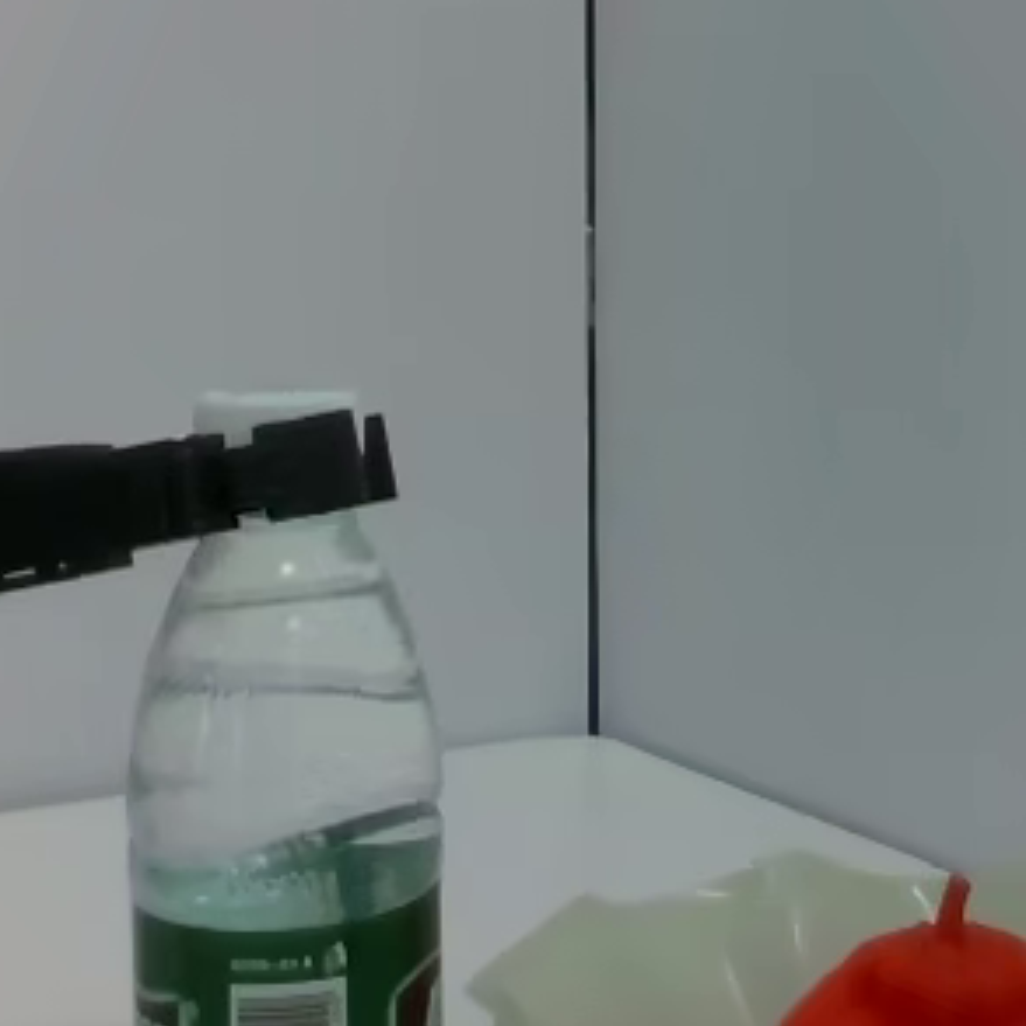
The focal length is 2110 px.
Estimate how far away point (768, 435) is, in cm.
83.1
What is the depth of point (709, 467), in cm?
86.6
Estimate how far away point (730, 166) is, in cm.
84.2
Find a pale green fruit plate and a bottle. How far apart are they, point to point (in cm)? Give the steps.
Pale green fruit plate: at (635, 1010), depth ≈ 49.9 cm
Bottle: at (285, 737), depth ≈ 40.5 cm
Gap across the image ≈ 10.4 cm
Depth gap = 49.9 - 40.5 = 9.4 cm
Distance = √(gap across the image² + depth gap²) = √(10.4² + 9.4²) = 14.0 cm
